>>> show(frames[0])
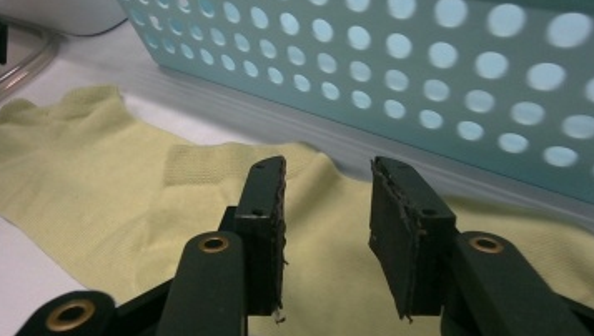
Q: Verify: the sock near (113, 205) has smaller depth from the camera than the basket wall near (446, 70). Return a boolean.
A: False
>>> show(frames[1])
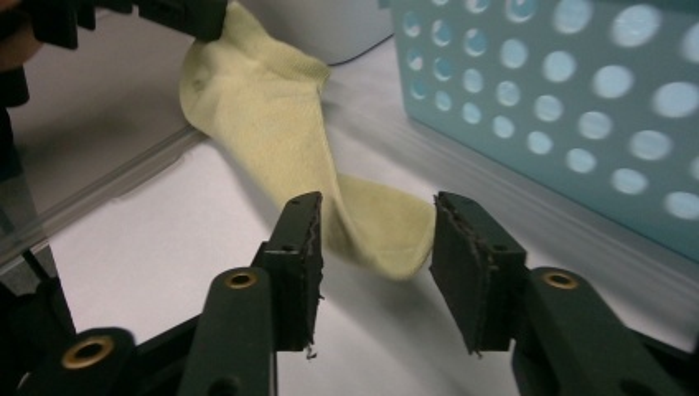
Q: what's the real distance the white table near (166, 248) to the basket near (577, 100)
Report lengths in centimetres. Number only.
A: 16.9
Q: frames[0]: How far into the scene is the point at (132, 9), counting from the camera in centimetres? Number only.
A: 19.5
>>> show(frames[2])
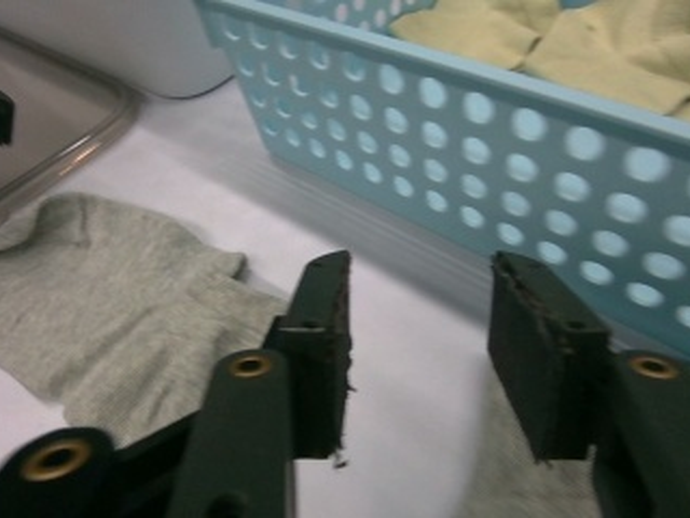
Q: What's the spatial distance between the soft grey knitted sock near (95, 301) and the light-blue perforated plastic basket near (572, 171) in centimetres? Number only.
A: 17.8
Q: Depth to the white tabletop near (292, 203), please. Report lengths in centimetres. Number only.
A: 21.4
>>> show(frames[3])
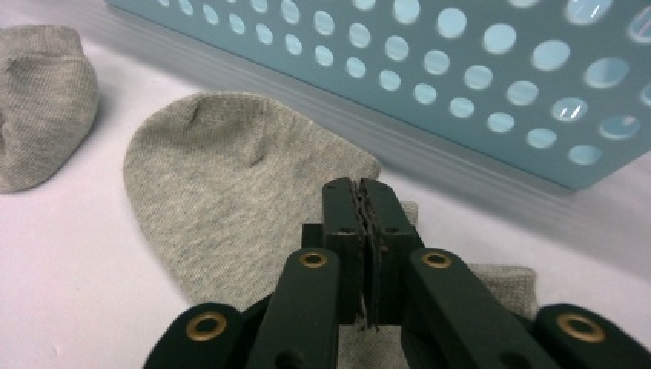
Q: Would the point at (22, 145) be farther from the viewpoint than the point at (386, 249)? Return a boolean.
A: True
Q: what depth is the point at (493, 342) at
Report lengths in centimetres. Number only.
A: 4.8
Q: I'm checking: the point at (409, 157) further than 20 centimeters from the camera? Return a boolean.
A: False
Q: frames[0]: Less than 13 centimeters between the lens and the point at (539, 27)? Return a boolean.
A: True
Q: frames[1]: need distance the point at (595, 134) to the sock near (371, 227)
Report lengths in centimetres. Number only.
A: 7.6
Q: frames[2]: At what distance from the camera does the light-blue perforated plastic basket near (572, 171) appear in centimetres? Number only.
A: 12.1
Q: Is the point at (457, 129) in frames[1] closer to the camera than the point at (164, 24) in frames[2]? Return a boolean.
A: True
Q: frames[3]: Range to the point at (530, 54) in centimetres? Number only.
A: 9.9
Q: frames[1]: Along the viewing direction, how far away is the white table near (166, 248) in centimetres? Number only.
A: 16.1
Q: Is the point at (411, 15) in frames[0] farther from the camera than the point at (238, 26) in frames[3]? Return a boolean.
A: False
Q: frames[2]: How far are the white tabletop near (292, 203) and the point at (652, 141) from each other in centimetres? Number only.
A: 14.8
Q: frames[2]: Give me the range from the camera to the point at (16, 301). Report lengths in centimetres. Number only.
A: 19.9
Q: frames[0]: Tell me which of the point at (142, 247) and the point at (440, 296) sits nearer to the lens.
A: point at (440, 296)
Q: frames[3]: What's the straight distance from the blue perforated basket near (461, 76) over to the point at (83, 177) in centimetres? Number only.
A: 15.2
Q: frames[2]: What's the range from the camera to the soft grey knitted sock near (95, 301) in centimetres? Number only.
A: 19.1
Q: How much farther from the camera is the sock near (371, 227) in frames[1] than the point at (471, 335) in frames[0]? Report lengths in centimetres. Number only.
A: 5.7
